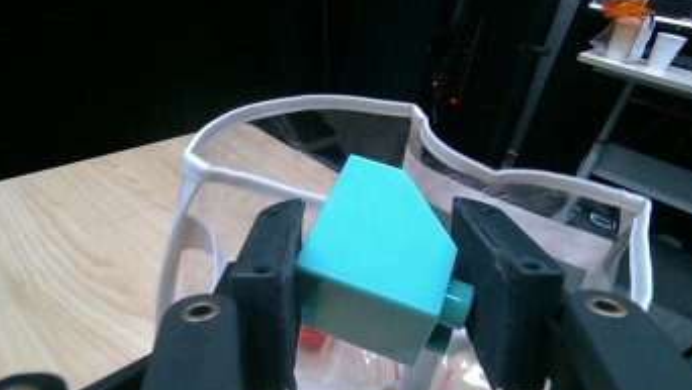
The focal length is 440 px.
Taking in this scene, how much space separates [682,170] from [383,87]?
3.714ft

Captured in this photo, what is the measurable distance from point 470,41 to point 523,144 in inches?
20.32

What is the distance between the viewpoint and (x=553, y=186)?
292mm

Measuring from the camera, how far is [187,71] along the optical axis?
4.855 ft

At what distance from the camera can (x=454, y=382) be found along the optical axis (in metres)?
0.37

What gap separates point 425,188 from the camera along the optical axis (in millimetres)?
346

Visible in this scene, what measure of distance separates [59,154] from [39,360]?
1138 millimetres

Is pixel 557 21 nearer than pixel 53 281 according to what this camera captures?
No

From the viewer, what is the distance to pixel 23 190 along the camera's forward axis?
514 millimetres

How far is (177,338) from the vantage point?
0.194ft

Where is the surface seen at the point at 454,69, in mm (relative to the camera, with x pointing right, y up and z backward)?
(495, 574, -2025)

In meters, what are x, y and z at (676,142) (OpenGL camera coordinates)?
(1.218, 0.194, -1.623)

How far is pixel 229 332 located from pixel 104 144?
1.52m

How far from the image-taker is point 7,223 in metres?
0.46

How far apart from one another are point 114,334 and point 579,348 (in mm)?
395

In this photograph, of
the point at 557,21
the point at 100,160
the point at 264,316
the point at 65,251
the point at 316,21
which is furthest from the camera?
the point at 557,21

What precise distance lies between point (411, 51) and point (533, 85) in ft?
2.17

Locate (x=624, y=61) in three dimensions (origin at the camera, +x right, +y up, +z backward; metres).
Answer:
(0.809, 0.389, -1.286)

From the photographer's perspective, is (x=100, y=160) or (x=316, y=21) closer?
(x=100, y=160)

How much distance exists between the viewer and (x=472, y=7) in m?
1.91

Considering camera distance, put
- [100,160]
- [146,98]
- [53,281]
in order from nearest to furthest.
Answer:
[53,281], [100,160], [146,98]

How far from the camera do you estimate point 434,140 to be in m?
0.30
